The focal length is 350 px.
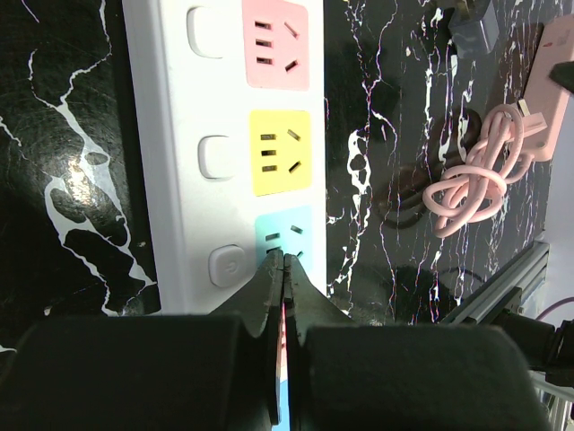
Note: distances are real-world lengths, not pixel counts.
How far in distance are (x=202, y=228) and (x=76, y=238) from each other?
4.7cm

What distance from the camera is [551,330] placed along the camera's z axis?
0.451 metres

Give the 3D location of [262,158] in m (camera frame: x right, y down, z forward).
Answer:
(-0.010, -0.024, 0.138)

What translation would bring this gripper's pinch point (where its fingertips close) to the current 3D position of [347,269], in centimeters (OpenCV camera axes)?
(4.3, 1.6, 9.3)

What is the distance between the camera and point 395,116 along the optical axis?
25.6 centimetres

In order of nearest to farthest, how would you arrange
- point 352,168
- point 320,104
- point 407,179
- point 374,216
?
1. point 320,104
2. point 352,168
3. point 374,216
4. point 407,179

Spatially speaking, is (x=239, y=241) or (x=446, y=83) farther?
(x=446, y=83)

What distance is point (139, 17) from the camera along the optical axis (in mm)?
109

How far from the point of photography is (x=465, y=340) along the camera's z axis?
33 millimetres

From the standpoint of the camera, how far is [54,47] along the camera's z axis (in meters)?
0.114

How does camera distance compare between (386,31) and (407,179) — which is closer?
(386,31)

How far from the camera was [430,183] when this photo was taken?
308 mm

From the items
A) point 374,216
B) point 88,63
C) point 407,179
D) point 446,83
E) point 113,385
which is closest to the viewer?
point 113,385

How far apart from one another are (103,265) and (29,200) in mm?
34

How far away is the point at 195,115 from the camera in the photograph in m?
0.116

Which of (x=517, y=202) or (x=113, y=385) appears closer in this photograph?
(x=113, y=385)

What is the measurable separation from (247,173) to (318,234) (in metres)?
0.051

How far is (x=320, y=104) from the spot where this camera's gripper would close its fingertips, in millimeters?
72

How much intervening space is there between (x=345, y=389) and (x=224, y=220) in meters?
0.104

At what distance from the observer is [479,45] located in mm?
288

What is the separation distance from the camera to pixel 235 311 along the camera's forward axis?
0.086 metres

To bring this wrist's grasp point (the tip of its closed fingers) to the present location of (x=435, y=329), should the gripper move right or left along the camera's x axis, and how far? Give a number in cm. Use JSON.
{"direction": "right", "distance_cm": 1.6}

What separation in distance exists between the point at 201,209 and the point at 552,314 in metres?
0.856

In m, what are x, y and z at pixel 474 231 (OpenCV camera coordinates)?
(0.215, 0.014, 0.400)

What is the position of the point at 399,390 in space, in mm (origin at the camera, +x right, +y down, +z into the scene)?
(10, 15, 30)

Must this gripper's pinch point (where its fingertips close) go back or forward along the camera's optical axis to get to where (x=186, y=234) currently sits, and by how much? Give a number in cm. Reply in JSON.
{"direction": "back", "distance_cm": 2.9}

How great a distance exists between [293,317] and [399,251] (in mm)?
225
